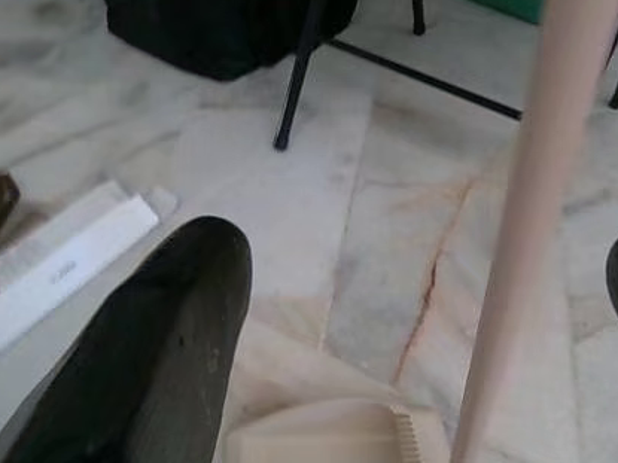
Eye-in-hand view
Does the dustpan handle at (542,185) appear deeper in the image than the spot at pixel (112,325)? yes
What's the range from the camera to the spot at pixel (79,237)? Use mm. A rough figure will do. 859 mm
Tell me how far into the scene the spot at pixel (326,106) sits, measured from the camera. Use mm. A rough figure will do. 1053 mm
